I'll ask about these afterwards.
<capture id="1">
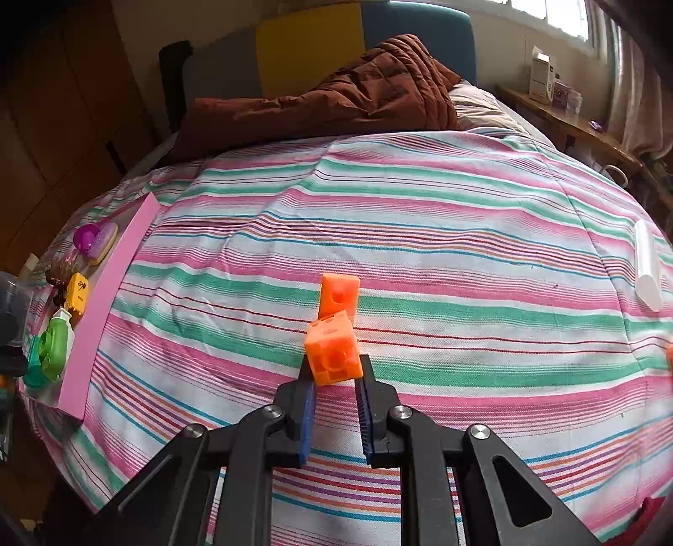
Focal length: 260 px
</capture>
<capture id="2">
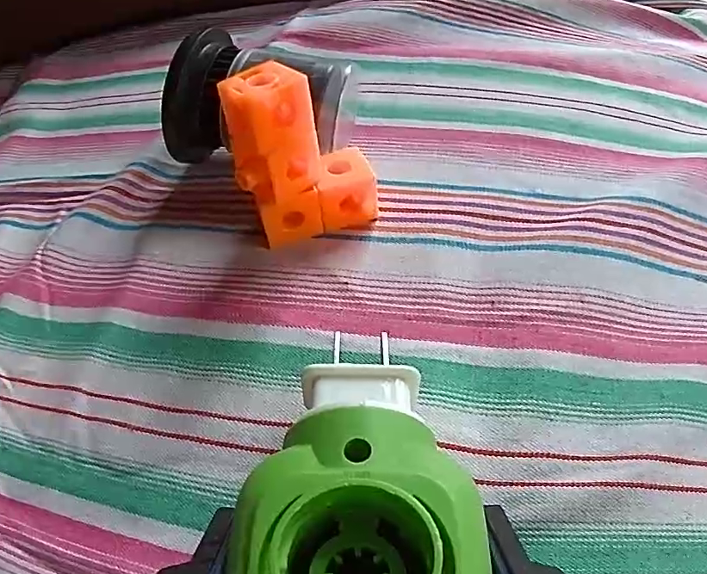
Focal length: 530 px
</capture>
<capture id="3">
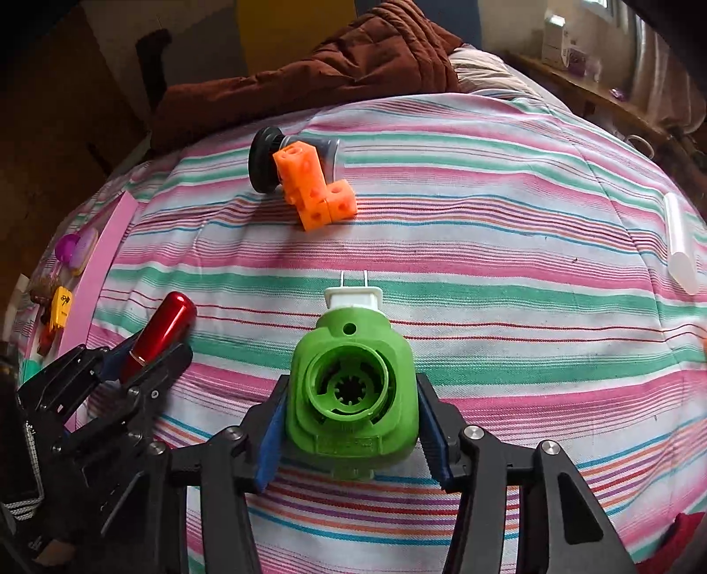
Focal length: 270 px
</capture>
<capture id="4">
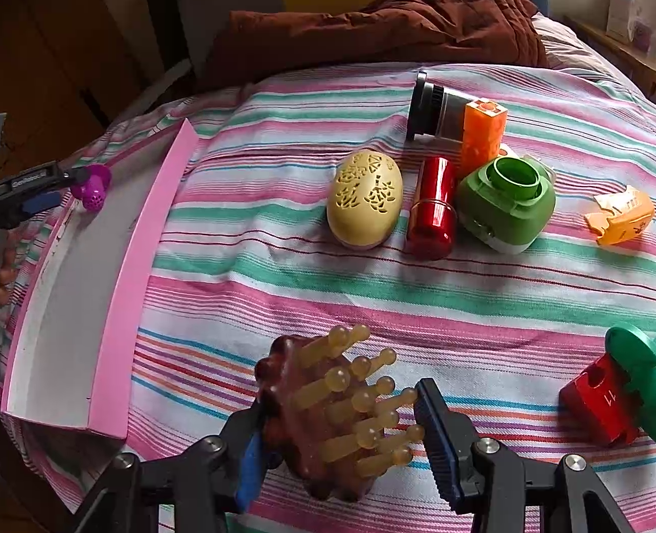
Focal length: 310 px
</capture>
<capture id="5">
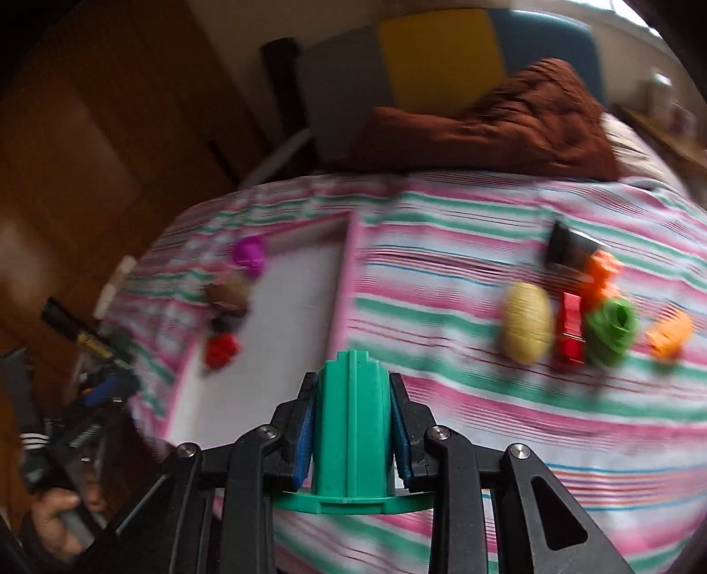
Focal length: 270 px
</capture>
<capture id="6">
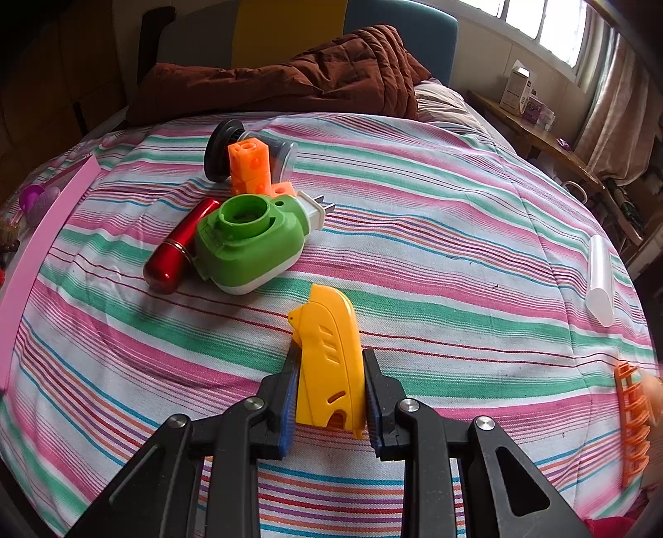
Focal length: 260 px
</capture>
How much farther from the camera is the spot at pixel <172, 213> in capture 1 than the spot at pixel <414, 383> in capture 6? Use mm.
158 millimeters
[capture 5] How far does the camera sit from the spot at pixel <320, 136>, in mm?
937 millimeters
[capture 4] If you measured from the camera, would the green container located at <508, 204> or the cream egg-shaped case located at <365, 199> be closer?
The green container
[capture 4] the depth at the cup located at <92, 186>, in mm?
287 millimeters
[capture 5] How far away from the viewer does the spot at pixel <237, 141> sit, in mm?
1151 millimeters
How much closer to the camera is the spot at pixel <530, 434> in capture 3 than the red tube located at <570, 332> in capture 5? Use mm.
66 millimeters
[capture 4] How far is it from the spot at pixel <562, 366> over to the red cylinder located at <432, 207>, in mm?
108 millimeters
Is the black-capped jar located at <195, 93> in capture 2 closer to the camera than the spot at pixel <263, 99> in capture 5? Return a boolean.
True
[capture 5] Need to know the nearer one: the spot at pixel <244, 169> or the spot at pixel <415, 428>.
The spot at pixel <415, 428>
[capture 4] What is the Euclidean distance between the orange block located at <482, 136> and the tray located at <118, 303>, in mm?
242 millimeters
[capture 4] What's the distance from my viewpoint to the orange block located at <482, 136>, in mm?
161 millimeters
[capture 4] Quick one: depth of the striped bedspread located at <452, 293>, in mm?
151 millimeters
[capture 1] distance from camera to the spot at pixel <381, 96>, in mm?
327 millimeters
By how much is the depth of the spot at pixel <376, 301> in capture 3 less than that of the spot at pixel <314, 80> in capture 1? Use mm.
528 millimeters
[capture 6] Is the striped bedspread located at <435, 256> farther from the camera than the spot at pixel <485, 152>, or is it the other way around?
The spot at pixel <485, 152>
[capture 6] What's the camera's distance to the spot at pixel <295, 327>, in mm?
112 millimeters
